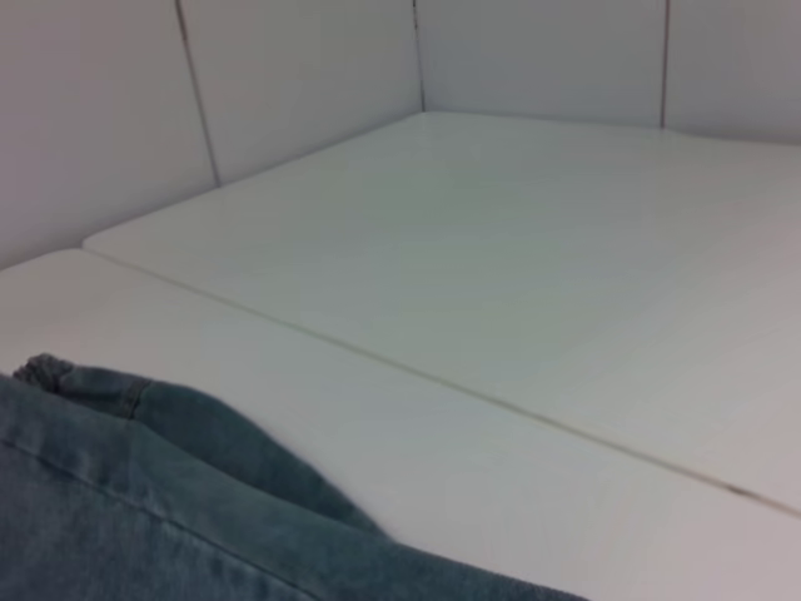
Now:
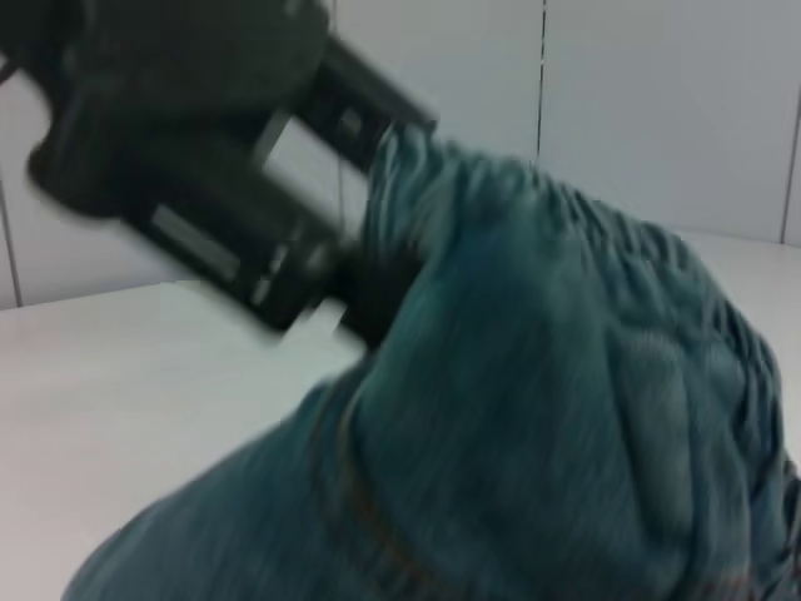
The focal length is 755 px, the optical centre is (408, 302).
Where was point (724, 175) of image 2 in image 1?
[600, 58]
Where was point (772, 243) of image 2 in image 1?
[651, 128]
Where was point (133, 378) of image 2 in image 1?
out of view
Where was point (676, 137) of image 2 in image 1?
[550, 20]
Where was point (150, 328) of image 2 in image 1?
[0, 328]
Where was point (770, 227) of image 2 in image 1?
[649, 108]
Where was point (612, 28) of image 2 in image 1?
out of view
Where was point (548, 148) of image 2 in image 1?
[426, 41]
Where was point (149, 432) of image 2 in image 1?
out of view
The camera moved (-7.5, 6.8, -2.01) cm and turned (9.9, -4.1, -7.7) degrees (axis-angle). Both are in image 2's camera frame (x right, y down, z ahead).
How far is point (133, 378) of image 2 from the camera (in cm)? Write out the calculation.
In image 1: out of view, so can't triangulate
Depth by eye ≈ 55.8 cm
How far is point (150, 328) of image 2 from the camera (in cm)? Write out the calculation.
In image 1: (0, 328)
Lens distortion: small
Without the rotation = (0, 328) rotated by (-9.9, 4.1, 7.7) degrees = (54, 406)
Parallax in x = 54 - 150 = -96 px
Pixels from centre = 54 - 408 = -354 px
Depth = (focal length × move right - pixels from centre × move ahead) / parallax = (755 × (-7.5) - (-354) × (-2.01)) / (-96) = (-5662.5 - 711.54) / (-96) = -6374.04 / (-96) = 66.4 cm
